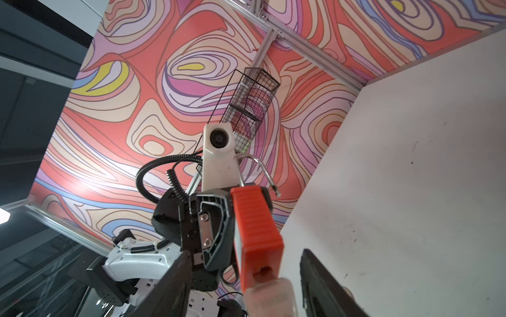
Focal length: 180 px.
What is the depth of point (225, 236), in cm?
12.0
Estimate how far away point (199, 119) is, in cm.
68.6
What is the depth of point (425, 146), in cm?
31.4
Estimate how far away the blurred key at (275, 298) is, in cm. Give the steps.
Actual size ≈ 2.3 cm
Endpoints: (244, 303), (294, 296)
Size in pixels = √((294 − 244)² + (303 − 296)²) = 50 px
Depth = focal length × actual size / size in pixels = 180 × 2.3 / 50 = 8.3 cm
